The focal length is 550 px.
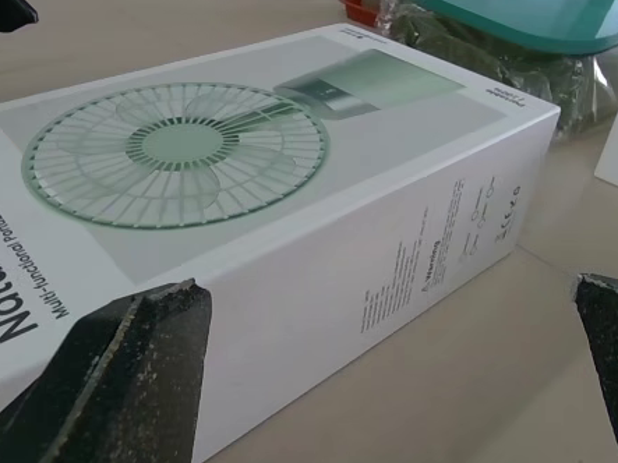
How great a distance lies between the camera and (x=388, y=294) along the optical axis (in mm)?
223

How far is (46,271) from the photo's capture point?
0.15 meters

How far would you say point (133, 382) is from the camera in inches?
2.52

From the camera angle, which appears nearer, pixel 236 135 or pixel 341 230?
pixel 341 230

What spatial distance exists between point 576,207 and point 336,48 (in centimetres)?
17.9

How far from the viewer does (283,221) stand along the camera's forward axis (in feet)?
0.55

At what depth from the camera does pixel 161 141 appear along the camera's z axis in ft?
0.68

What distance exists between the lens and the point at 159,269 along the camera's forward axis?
14.8 cm

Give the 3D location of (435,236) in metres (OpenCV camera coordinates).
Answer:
(0.052, 0.002, 0.223)

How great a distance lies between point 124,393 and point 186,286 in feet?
0.11

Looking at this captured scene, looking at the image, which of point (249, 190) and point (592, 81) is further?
point (592, 81)

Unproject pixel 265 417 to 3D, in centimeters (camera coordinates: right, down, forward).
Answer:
(-1.7, 7.2, 21.0)

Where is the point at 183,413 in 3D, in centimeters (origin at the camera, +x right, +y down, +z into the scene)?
(-1.9, 2.8, 8.3)

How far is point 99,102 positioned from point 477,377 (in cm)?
20.0

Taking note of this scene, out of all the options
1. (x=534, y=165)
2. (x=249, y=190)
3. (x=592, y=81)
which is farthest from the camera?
(x=592, y=81)

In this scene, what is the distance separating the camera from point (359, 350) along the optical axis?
23.2cm

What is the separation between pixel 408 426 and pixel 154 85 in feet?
0.59

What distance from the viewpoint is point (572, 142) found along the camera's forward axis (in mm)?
402

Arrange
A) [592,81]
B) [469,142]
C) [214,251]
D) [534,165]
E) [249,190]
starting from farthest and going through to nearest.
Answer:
[592,81]
[534,165]
[469,142]
[249,190]
[214,251]

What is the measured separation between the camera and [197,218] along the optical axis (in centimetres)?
16.8

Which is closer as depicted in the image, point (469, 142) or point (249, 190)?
point (249, 190)

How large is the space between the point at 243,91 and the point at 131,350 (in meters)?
0.19

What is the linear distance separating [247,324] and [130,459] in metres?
0.11
